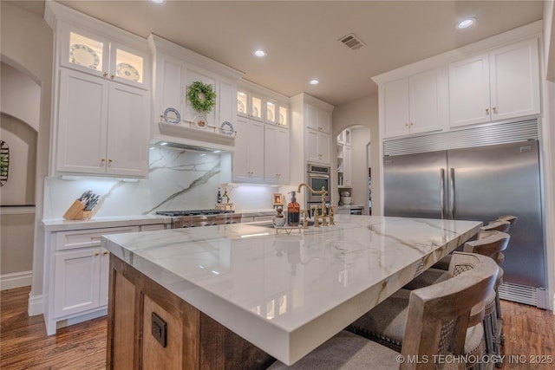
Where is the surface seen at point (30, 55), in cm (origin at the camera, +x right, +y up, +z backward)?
(-240, 126, -257)

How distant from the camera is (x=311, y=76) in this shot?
154 inches

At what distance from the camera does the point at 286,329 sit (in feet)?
1.41

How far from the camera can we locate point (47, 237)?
7.57 ft

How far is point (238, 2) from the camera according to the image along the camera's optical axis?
2.41 m

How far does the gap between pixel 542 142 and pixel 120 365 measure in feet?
12.8

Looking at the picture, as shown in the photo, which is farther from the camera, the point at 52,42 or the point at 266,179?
the point at 266,179

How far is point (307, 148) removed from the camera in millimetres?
4574

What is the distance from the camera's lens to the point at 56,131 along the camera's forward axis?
241 centimetres

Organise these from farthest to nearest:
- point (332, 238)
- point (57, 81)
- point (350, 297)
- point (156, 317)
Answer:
point (57, 81) → point (332, 238) → point (156, 317) → point (350, 297)

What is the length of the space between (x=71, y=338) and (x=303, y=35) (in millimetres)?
3551

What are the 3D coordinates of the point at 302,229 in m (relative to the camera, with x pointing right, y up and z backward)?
(0.16, -0.28, -1.68)

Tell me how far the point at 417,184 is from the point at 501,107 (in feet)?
3.83

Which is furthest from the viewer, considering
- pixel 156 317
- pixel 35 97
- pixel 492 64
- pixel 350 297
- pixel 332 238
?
pixel 35 97

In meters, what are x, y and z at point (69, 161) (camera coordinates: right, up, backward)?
(-1.93, 0.22, -2.46)

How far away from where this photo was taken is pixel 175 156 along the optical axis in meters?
3.54

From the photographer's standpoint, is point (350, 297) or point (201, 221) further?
point (201, 221)

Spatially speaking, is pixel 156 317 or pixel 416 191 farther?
pixel 416 191

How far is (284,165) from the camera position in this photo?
4562 millimetres

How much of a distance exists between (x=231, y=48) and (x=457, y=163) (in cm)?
300

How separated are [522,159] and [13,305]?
546 cm

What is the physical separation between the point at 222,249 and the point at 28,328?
8.07 feet

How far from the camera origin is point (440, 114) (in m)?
3.31
